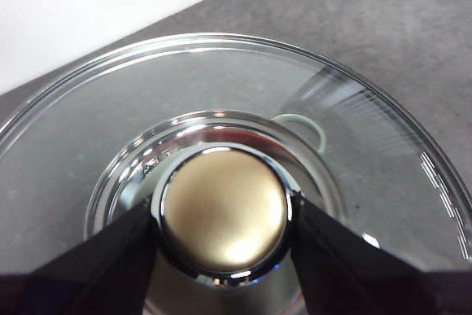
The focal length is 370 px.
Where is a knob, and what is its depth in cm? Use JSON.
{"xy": [225, 214], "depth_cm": 10.7}
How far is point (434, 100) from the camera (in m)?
0.601
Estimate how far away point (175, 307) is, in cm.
11.8
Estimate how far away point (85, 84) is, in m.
0.197
